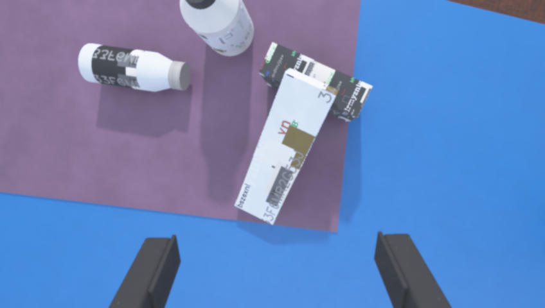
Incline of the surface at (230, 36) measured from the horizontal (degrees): 90 deg
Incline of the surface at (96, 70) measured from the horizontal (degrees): 29 deg
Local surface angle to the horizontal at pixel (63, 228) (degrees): 0 deg
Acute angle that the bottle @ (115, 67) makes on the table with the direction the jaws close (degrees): 10 deg
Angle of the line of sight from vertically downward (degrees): 7 deg
